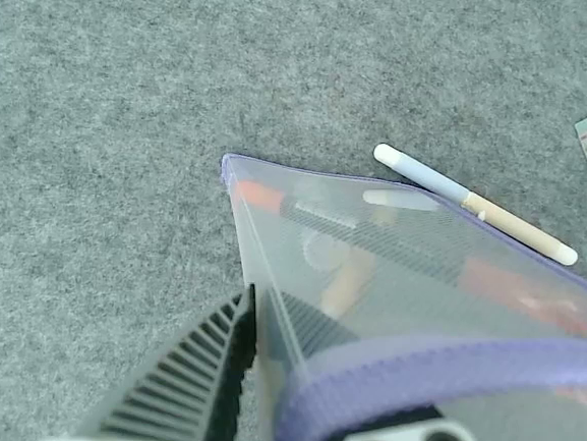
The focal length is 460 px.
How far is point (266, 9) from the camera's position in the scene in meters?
0.300

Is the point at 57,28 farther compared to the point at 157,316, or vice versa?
the point at 57,28

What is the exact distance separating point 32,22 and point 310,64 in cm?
17.1

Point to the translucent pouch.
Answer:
(418, 284)

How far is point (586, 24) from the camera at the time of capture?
1.072ft

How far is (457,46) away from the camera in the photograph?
311mm

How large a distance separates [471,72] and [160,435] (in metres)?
0.301

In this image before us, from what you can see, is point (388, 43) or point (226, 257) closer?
point (226, 257)

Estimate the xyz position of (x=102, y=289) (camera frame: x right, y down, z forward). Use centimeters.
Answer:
(-10.6, 3.9, 25.7)

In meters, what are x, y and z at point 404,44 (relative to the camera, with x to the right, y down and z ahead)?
(0.074, -0.117, 0.307)

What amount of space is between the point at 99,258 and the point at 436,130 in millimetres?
221

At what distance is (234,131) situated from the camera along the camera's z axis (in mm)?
282

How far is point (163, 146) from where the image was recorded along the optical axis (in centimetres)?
27.5

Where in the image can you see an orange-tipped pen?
(276, 199)

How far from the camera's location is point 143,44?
0.286 meters

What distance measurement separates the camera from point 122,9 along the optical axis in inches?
11.35

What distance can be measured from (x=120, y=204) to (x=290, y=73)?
5.19 inches

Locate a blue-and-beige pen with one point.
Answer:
[475,205]

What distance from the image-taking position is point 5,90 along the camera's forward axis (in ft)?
0.886

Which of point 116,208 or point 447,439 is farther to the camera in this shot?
point 116,208
